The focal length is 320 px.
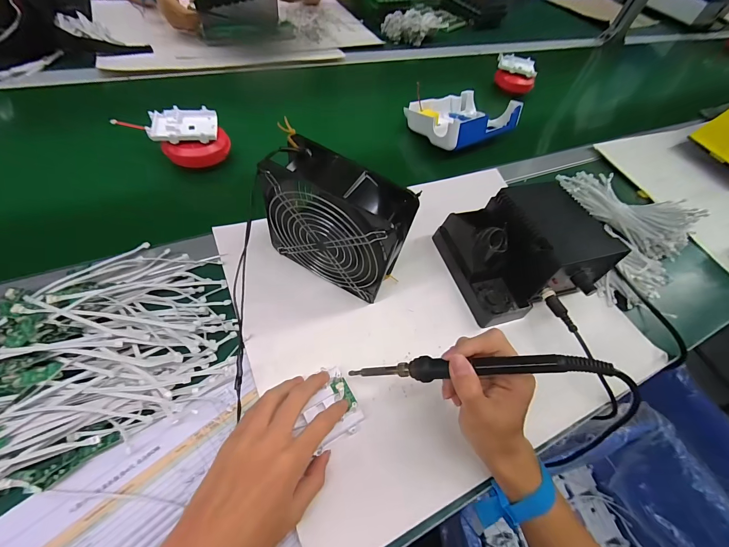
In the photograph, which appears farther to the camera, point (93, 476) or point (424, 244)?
point (424, 244)

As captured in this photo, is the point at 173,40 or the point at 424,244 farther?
the point at 173,40

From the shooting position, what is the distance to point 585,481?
2.130 feet

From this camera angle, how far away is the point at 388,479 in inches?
11.98

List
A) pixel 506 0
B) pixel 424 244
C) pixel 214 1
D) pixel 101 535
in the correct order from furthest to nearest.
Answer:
1. pixel 506 0
2. pixel 214 1
3. pixel 424 244
4. pixel 101 535

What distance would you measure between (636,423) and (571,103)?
4.169 feet

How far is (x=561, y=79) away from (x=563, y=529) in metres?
1.434

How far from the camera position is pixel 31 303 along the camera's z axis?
0.308 metres

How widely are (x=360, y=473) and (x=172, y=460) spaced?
17.0 cm

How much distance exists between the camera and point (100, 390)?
11.22 inches

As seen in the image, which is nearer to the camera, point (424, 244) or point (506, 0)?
point (424, 244)

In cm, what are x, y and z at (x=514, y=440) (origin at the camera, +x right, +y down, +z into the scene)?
(12.9, 14.4, 27.6)

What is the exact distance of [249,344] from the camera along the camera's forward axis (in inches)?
13.63

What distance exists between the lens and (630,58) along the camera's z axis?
1.452m

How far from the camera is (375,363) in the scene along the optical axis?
36.7cm

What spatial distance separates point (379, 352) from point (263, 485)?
18.0 cm

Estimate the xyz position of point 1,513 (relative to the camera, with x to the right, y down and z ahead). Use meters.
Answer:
(-0.280, 0.185, 0.247)

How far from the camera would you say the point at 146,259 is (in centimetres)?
38.1

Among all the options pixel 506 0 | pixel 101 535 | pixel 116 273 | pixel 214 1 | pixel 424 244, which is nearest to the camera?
pixel 101 535

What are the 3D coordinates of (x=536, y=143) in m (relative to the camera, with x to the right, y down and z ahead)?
(0.767, -0.578, 1.429)

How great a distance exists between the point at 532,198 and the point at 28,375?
1.835 feet

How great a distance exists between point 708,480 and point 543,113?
51.60 inches

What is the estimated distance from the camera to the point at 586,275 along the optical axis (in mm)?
400
